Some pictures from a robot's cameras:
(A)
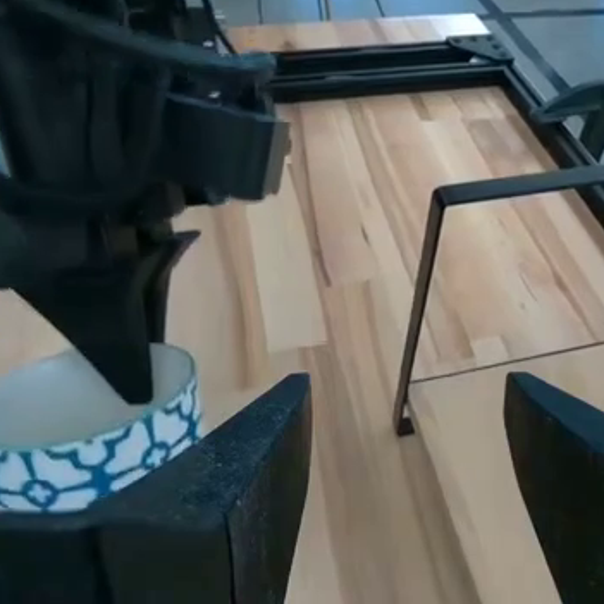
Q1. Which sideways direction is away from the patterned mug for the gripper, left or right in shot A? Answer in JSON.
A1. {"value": "right"}

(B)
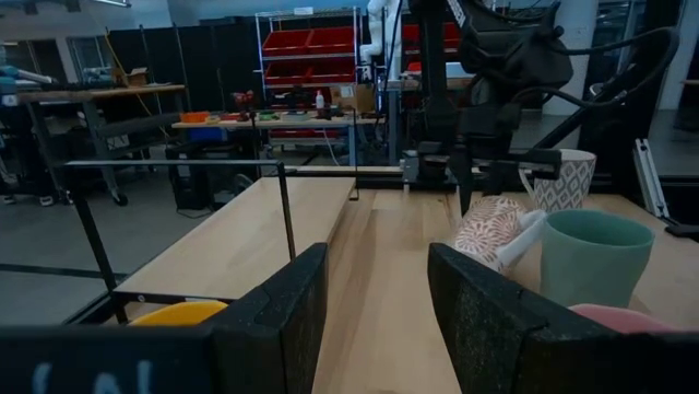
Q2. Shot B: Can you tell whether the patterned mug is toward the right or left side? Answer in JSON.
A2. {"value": "right"}

